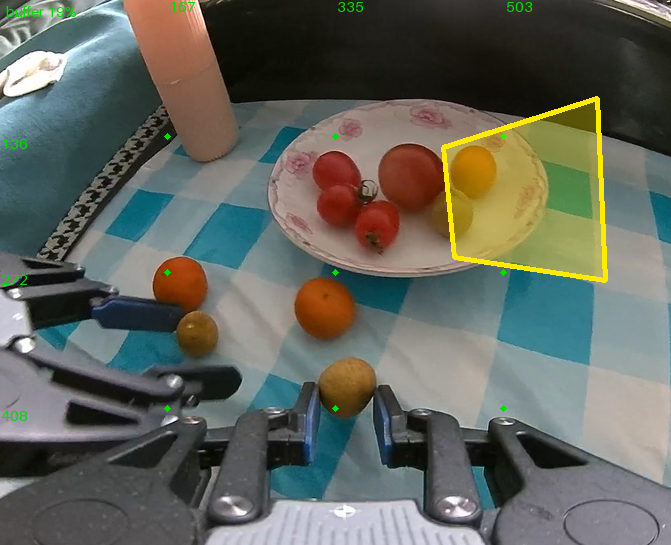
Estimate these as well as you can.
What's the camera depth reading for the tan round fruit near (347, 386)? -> 12.9 centimetres
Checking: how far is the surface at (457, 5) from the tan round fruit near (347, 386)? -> 27.9 centimetres
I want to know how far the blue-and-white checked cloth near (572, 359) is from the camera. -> 16.5 centimetres
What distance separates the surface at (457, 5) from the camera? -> 22.8 centimetres
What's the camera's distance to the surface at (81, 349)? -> 22.4 centimetres
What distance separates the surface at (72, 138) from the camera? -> 26.3 centimetres
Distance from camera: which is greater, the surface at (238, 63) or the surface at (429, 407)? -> the surface at (238, 63)
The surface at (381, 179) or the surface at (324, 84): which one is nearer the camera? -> the surface at (381, 179)
